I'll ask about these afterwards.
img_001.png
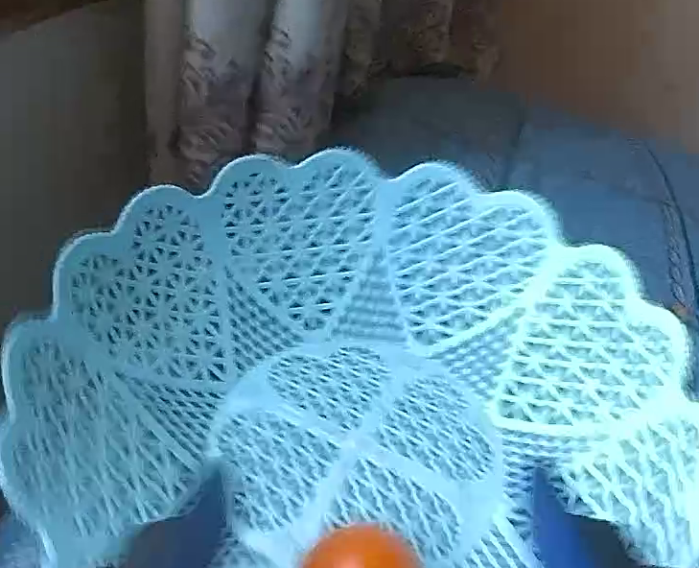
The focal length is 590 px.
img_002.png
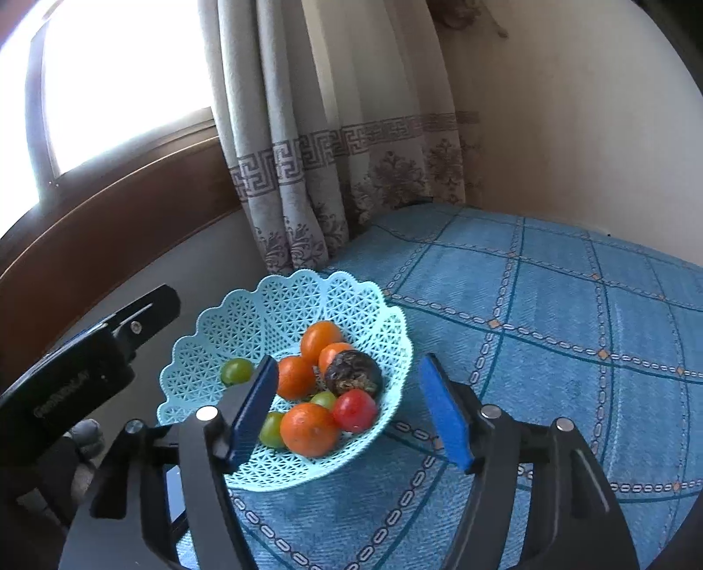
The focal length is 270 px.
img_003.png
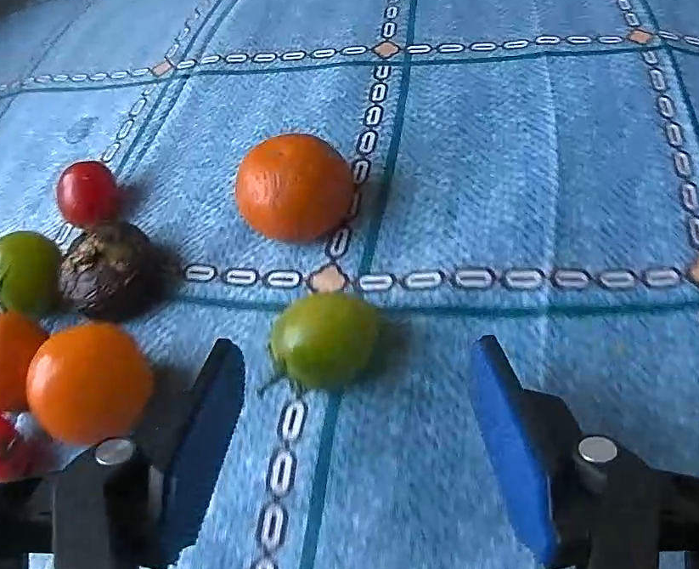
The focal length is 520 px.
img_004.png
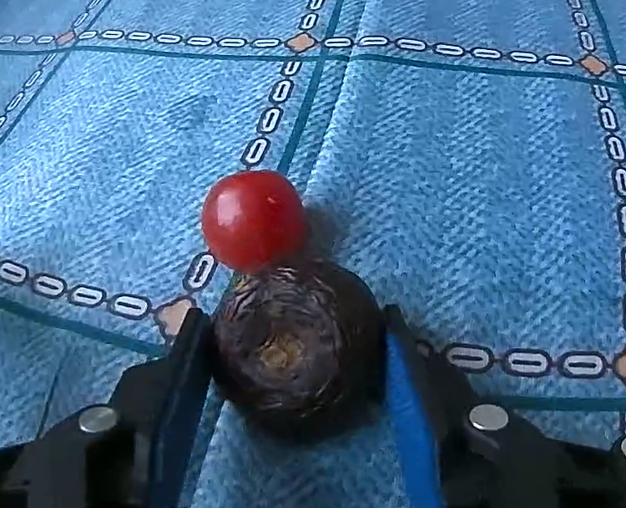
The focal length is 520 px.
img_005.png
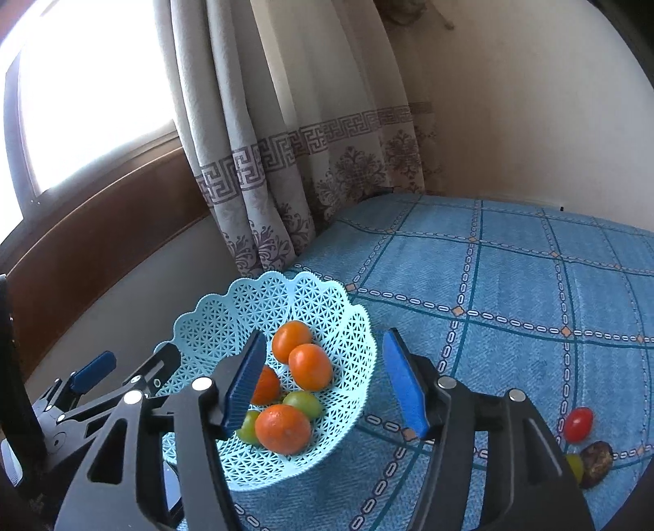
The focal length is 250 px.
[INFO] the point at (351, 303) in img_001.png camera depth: 25.1 cm
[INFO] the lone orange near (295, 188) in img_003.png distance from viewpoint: 16.5 cm
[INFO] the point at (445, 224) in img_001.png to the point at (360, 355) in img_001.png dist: 6.7 cm
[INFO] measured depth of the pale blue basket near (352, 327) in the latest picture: 21.0 cm
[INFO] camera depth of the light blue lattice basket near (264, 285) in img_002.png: 28.3 cm
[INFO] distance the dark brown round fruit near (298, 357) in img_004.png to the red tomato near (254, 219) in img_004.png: 4.2 cm
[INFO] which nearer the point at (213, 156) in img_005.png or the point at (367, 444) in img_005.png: The point at (367, 444) in img_005.png
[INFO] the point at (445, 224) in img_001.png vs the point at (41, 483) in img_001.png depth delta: 12.6 cm
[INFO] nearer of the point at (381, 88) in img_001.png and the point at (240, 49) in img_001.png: The point at (240, 49) in img_001.png
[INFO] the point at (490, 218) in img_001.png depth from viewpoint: 24.7 cm
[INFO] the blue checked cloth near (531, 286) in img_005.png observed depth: 21.3 cm
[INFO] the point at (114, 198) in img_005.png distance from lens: 23.0 cm
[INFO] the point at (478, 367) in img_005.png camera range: 17.5 cm
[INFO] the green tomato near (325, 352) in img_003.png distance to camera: 14.0 cm
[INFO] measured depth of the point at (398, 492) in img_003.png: 13.5 cm
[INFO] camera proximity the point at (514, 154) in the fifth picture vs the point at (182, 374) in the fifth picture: The point at (182, 374) in the fifth picture
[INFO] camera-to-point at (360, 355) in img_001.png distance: 23.8 cm
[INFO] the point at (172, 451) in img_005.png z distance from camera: 12.9 cm
